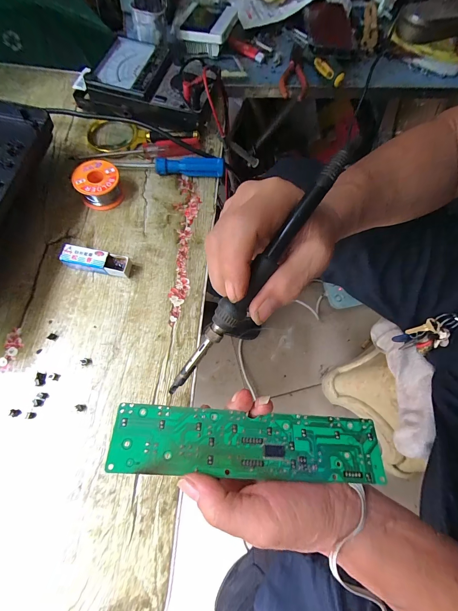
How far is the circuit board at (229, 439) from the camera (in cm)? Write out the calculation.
Opposite edges: (110, 439), (381, 453)
Real size ~ 20.9 cm
Size in the image = sqrt((381 - 110)**2 + (453 - 439)**2) = 271 px
Focal length ~ 280 px
Distance = focal length * real size / size in the image = 280 * 20.9 / 271 = 21.6 cm
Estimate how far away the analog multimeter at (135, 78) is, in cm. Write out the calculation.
Opposite edges: (83, 77), (206, 107)
Real size ~ 18.5 cm
Size in the image = sqrt((206 - 83)**2 + (107 - 77)**2) = 127 px
Distance = focal length * real size / size in the image = 280 * 18.5 / 127 = 40.8 cm
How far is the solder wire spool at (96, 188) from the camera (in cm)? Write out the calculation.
Opposite edges: (70, 181), (120, 181)
Real size ~ 6.1 cm
Size in the image = 120 - 70 = 50 px
Distance = focal length * real size / size in the image = 280 * 6.1 / 50 = 34.2 cm
